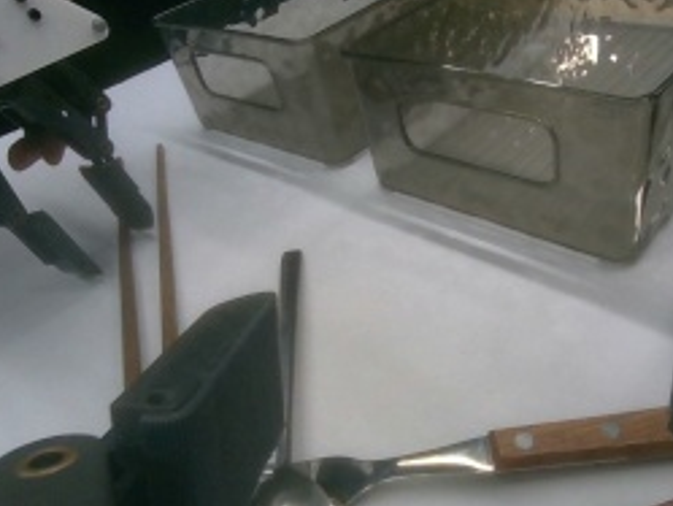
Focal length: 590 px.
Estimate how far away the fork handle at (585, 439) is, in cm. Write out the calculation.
Actual size ≈ 1.3 cm
Edge pixels: (583, 421), (588, 464)
Size in the image = √((588 - 583)² + (464 - 421)²) = 43 px
Depth = focal length × actual size / size in the image = 590 × 1.3 / 43 = 17.8 cm
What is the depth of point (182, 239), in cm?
32.2
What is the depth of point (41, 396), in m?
0.25
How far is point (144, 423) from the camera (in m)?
0.06
